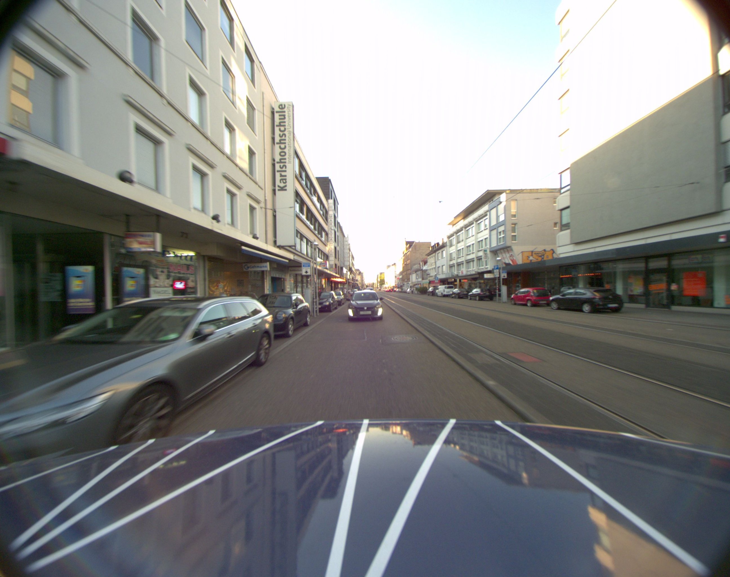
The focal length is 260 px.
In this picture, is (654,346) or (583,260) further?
(583,260)

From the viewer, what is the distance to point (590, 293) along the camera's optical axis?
14.5 meters

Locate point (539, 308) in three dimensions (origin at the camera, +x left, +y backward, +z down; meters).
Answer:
(-12.91, -19.13, 1.27)

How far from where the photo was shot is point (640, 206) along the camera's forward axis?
15.4m

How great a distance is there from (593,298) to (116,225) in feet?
67.8

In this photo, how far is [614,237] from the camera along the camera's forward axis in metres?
17.4

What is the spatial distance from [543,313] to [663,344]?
1008 cm

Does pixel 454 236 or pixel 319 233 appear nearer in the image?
pixel 319 233

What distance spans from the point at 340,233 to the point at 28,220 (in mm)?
55533

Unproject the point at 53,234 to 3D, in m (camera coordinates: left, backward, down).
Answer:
(7.15, -5.86, -1.29)

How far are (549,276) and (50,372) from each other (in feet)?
110

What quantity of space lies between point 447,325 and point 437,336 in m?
2.69

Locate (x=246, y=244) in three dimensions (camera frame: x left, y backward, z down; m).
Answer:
(4.73, -10.11, -1.85)

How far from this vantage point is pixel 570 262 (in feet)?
62.2

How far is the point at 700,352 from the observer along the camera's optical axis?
591 cm

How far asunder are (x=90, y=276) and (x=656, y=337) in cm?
1635

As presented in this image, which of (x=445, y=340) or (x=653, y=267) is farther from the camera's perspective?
(x=653, y=267)

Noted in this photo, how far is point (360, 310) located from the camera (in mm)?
12055

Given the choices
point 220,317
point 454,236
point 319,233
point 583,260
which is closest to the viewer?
point 220,317

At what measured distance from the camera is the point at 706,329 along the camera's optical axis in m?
9.50

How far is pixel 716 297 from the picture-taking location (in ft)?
41.2

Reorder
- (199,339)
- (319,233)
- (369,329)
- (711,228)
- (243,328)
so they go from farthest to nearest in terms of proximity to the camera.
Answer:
(319,233)
(711,228)
(369,329)
(243,328)
(199,339)

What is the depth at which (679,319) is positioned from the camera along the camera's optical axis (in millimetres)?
11907
